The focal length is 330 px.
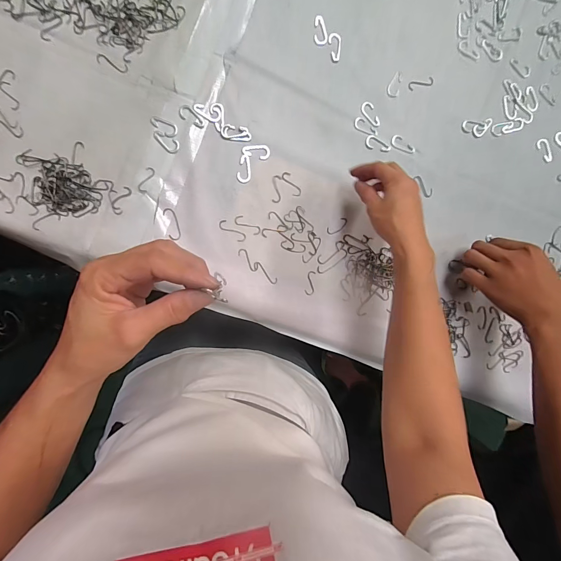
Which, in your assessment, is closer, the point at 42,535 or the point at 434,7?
the point at 42,535

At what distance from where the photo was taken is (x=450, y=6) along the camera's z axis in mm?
477

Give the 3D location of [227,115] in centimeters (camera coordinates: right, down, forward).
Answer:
(-7.2, -22.3, 44.6)

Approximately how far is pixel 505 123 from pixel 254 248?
0.423 m

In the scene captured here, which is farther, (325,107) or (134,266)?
(325,107)

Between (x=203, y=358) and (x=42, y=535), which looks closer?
(x=42, y=535)

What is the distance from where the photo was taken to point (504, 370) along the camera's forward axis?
52.3 centimetres

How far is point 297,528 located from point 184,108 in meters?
0.466

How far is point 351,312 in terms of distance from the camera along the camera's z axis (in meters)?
0.484

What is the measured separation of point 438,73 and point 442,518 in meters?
0.541

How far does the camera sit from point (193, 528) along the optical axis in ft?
0.602

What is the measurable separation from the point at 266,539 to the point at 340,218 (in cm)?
38.9

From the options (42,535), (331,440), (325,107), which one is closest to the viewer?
(42,535)

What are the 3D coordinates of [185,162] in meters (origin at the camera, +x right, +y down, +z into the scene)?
(-0.128, -0.159, 0.445)

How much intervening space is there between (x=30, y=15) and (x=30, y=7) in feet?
0.034

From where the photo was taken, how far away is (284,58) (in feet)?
1.475

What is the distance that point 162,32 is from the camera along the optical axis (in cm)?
42.8

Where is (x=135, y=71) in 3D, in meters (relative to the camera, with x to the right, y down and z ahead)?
(-0.188, -0.270, 0.427)

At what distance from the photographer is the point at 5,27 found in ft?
1.324

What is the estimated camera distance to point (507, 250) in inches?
16.88

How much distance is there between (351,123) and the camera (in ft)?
1.539

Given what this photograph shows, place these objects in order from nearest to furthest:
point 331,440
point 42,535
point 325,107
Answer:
point 42,535 → point 331,440 → point 325,107

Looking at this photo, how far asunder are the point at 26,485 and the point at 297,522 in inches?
7.93
